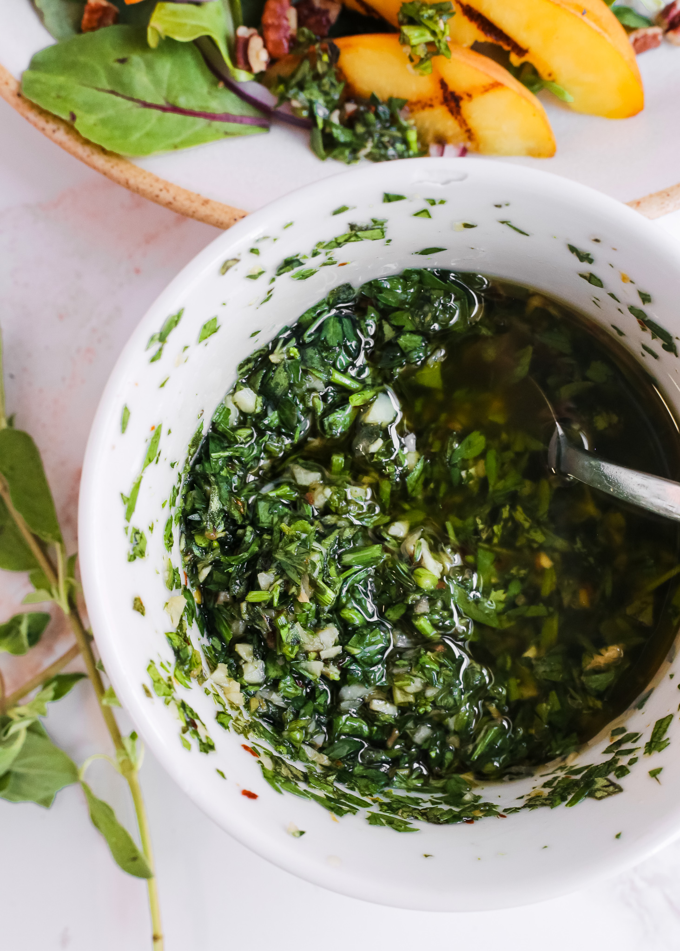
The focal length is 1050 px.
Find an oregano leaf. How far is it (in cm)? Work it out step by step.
Pixel: (116, 837)
Edges: (81, 781), (144, 878)
Size in pixels = √((144 - 81)² + (878 - 781)²) = 116 px
True size ≈ 2.7 cm
Distance from the camera = focal length × true size / size in pixels = 1050 × 2.7 / 116 = 24.4 cm
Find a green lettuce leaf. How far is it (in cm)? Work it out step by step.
Pixel: (136, 92)
Edges: (28, 69), (267, 123)
Size in pixels = √((267 - 28)² + (123 - 69)²) = 245 px
True size ≈ 5.7 cm
Distance from the camera = focal length × true size / size in pixels = 1050 × 5.7 / 245 = 24.4 cm
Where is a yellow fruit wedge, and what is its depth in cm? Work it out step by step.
Pixel: (450, 96)
Edges: (333, 41), (554, 140)
Size in pixels = √((554 - 333)² + (140 - 41)²) = 242 px
True size ≈ 5.6 cm
Distance from the camera = focal length × true size / size in pixels = 1050 × 5.6 / 242 = 24.3 cm
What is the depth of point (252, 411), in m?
0.228
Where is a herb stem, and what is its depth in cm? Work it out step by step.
Pixel: (94, 677)
Edges: (69, 605), (125, 774)
Size in pixels = √((125 - 69)² + (774 - 605)²) = 178 px
True size ≈ 4.3 cm
Distance from the camera = focal length × true size / size in pixels = 1050 × 4.3 / 178 = 25.4 cm
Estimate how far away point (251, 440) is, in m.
0.232
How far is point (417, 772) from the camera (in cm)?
23.0
